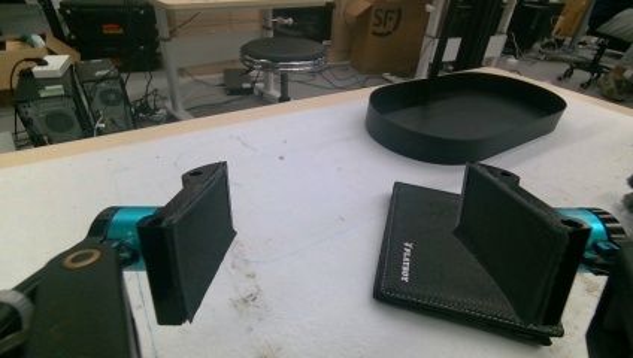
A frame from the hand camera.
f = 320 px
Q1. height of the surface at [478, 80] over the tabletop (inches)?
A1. 0.9

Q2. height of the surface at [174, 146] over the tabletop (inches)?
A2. 0.0

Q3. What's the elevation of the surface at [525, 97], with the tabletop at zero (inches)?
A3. 0.6

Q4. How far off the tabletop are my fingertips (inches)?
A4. 3.9

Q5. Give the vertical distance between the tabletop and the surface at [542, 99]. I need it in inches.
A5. 0.8

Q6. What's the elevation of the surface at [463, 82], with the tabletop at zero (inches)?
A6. 0.8

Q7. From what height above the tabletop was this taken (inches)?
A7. 6.6

